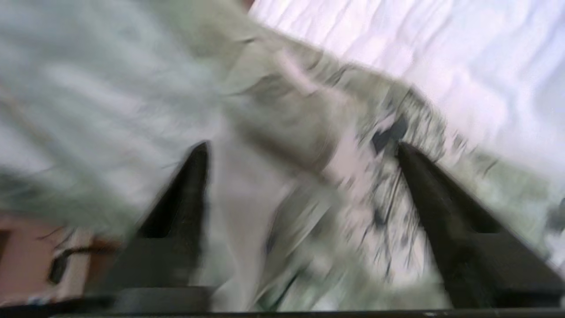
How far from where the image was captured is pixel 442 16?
0.308 m

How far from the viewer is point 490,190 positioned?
0.237 meters

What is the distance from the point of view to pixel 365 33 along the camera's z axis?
0.331m

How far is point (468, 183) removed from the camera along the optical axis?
9.84 inches

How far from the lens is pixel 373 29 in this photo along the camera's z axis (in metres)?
0.328

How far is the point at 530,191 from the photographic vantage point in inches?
8.55

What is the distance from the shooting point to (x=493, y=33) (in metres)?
0.266
